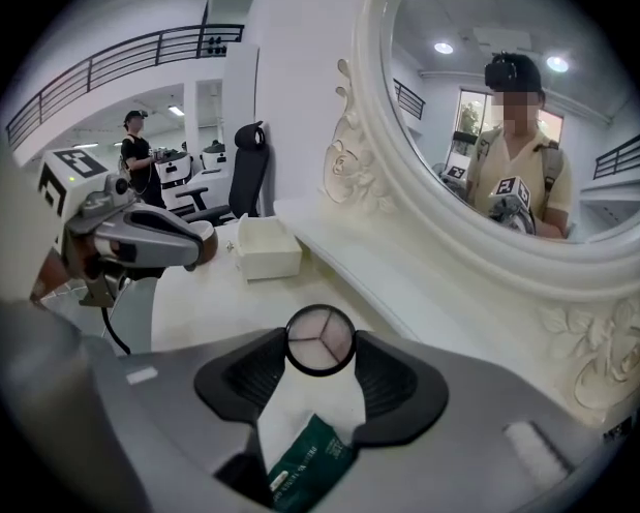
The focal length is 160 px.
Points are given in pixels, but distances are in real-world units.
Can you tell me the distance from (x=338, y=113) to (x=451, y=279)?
1.374ft

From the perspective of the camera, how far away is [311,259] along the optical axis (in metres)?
0.311

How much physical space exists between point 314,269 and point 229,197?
3.813 ft

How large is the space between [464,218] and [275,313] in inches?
11.23

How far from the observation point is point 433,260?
186 mm

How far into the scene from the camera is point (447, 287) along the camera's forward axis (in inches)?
6.73

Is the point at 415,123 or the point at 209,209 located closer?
the point at 415,123

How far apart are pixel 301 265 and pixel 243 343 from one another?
255 mm

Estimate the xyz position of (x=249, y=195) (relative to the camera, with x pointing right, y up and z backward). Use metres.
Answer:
(-0.432, 0.370, -0.876)

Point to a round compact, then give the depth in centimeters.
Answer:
(318, 340), 9.5 centimeters

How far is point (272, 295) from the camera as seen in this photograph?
0.259 m

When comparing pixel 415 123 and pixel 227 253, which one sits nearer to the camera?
pixel 415 123

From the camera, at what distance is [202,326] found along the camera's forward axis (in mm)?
195

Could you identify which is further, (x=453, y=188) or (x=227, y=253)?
(x=227, y=253)

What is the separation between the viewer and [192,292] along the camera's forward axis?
0.241 metres

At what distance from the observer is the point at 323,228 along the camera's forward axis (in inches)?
10.93

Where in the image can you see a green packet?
(309, 464)

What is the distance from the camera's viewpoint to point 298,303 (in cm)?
25.2

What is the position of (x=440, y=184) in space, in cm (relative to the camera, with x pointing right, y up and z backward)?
(16.3, 9.7, -16.8)
